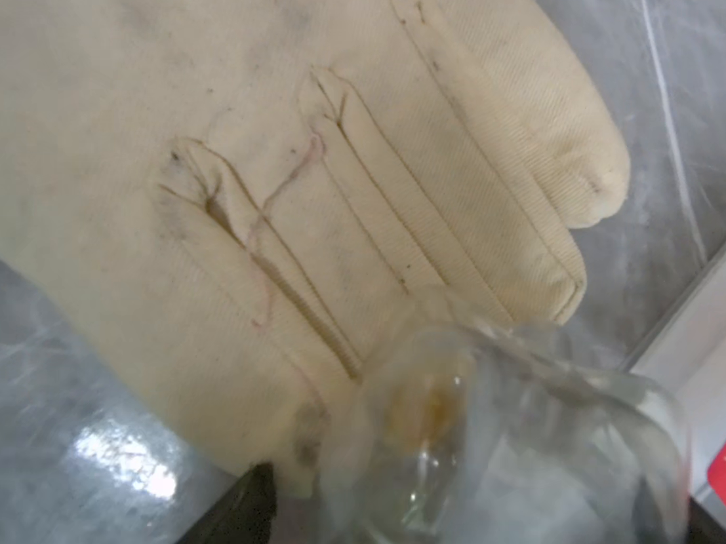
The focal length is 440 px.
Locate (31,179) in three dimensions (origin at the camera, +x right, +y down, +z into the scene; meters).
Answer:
(-0.066, -0.018, 0.105)

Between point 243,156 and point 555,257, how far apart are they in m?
0.084

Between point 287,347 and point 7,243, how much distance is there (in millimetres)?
60

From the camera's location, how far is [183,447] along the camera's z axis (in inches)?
4.70

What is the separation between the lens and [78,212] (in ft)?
0.351

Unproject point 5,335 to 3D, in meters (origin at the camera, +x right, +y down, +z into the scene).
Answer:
(-0.076, 0.012, 0.116)

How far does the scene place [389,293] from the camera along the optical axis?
0.113 m

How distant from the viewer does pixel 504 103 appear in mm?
112

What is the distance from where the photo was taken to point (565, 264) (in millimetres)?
117

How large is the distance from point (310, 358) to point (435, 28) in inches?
3.26

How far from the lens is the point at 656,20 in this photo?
0.435ft

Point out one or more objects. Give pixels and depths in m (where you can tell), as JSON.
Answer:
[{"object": "cream glove", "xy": [235, 132], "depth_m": 0.108}, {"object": "clear bottle", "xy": [542, 444]}]

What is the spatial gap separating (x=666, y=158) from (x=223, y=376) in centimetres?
14.9

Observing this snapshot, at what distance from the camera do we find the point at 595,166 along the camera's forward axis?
4.52 inches

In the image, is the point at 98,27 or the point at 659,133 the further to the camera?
the point at 659,133

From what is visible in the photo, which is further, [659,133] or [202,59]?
[659,133]

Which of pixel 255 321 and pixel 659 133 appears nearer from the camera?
pixel 255 321

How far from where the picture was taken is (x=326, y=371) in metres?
0.109
